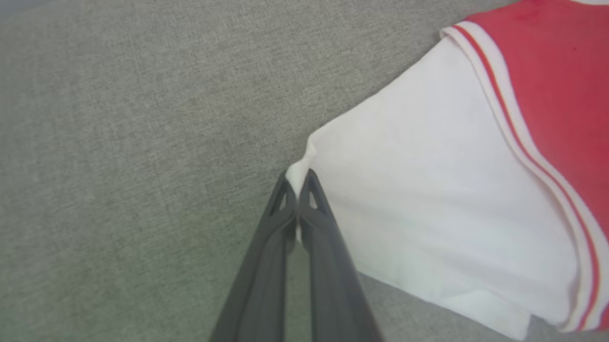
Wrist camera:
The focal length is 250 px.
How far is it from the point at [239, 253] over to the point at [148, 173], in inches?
Around 2 inches
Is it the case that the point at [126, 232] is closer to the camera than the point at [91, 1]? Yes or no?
Yes
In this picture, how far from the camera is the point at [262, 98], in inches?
Around 5 inches
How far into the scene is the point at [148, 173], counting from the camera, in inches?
Around 5 inches
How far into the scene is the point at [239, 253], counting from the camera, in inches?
Around 5 inches
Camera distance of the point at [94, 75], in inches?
Around 5 inches
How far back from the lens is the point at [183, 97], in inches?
Around 5 inches
